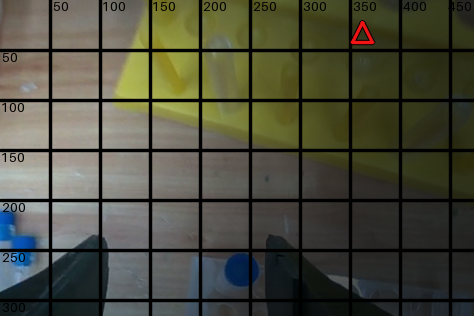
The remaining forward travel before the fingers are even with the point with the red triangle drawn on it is 9.5 cm.
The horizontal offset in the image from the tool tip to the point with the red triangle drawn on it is 7.0 cm right.
